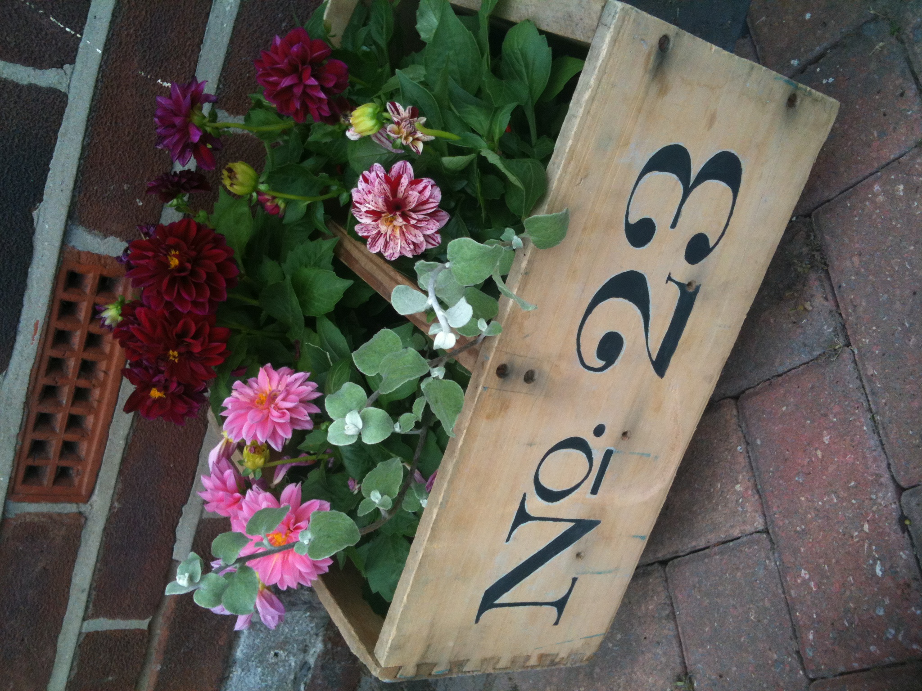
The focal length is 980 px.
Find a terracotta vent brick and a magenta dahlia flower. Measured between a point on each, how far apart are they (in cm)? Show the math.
Terracotta vent brick: pixel (71, 386), depth ≈ 83.5 cm
Magenta dahlia flower: pixel (183, 267), depth ≈ 62.8 cm
Offset in the image plane ≈ 17.6 cm
Depth offset = 83.5 - 62.8 = 20.7 cm
Straight-line distance = sqrt(offset in the image plane^2 + depth offset^2) = sqrt(17.6^2 + 20.7^2) = 27.2 cm
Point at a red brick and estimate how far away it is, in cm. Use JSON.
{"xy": [146, 518], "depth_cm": 92.3}
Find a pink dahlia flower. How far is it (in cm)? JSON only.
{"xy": [282, 534], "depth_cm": 62.6}
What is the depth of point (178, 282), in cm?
62.8
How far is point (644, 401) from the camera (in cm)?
65.1
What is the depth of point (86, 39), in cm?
76.9
